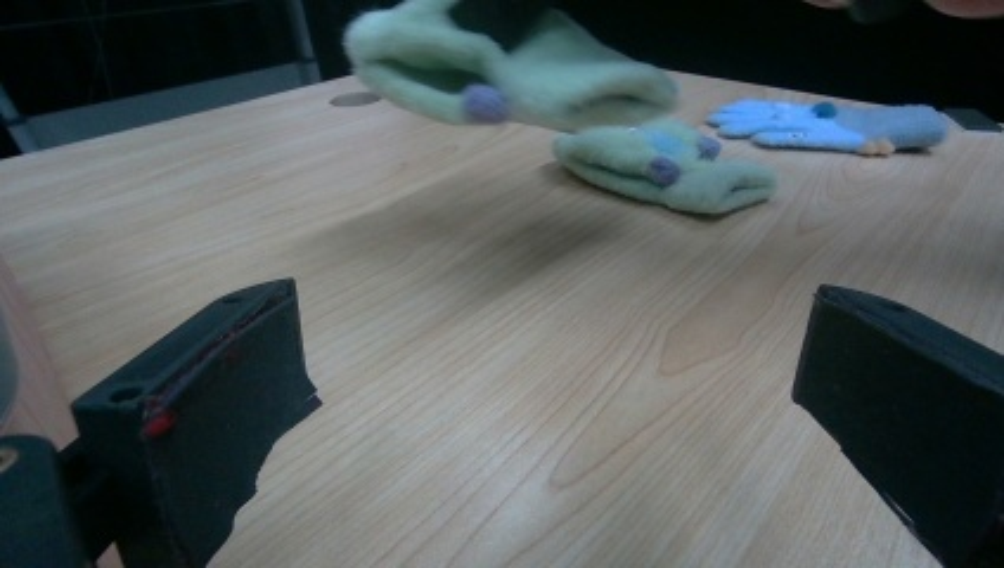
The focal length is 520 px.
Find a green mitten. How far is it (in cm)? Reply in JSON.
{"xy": [649, 162], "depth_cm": 27.3}
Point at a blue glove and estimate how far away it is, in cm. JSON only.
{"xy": [877, 131], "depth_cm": 32.0}
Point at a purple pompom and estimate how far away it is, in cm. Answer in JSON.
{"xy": [486, 110], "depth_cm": 17.6}
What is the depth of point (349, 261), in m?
0.245
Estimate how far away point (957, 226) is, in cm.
24.9
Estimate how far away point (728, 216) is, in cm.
26.6
